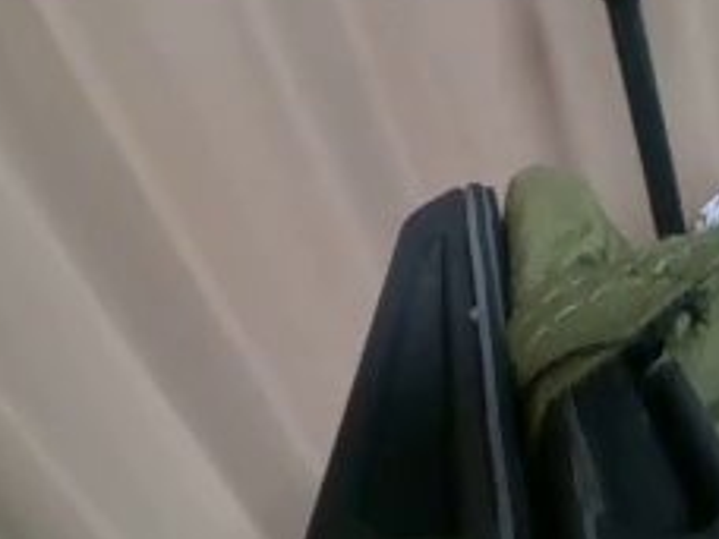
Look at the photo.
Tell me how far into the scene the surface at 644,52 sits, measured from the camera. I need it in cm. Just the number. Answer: 66.3
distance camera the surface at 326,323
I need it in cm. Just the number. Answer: 84.3
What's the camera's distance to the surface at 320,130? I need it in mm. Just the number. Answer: 739
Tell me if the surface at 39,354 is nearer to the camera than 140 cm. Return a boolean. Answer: True
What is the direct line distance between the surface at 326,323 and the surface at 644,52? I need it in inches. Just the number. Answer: 13.1
